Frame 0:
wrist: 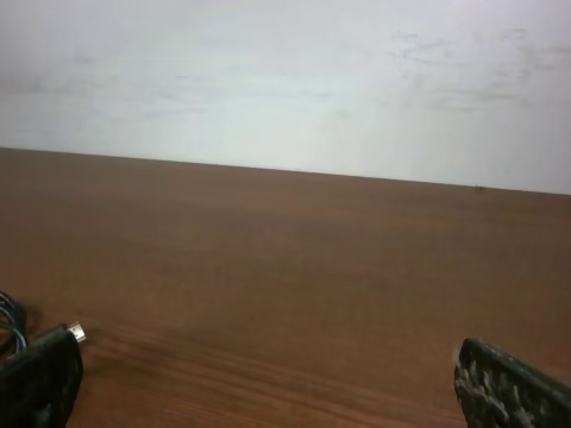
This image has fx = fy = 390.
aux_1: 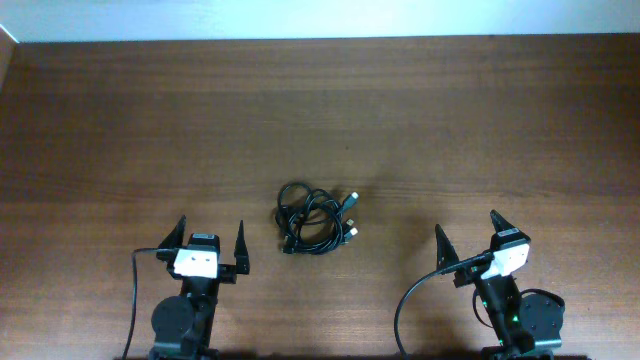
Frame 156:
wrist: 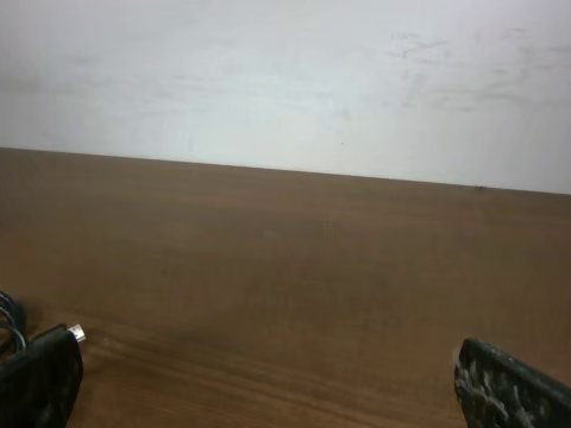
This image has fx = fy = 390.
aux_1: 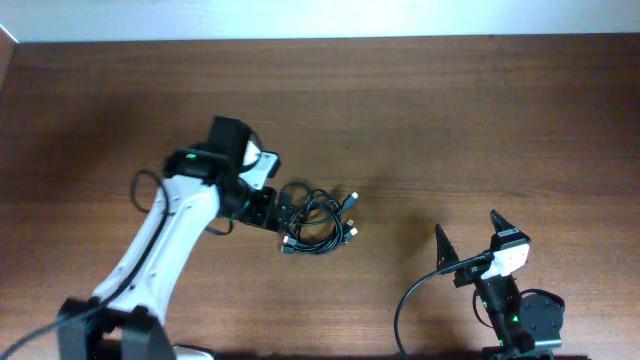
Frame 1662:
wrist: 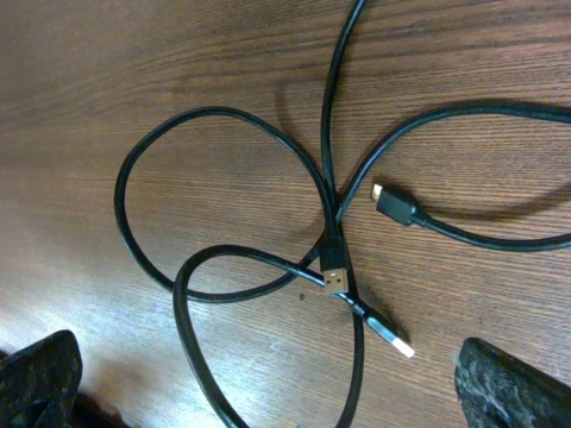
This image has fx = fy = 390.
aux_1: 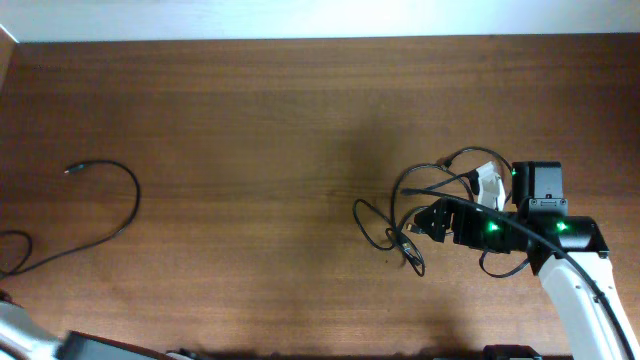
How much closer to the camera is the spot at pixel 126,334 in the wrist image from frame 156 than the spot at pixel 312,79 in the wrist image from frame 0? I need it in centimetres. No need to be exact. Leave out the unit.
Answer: 24
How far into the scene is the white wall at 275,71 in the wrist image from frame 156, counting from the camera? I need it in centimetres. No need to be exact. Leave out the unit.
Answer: 58
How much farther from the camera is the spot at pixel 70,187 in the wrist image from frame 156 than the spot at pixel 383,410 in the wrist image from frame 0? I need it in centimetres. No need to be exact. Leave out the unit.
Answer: 33
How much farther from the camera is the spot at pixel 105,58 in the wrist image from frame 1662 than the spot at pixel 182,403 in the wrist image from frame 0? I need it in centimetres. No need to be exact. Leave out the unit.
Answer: 8
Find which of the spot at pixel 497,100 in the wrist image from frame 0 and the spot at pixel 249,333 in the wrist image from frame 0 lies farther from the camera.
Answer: spot at pixel 497,100 in the wrist image from frame 0
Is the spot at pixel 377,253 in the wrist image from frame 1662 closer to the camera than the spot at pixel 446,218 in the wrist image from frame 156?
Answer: yes
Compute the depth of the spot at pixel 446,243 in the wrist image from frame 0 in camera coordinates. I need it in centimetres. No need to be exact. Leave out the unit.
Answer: 45
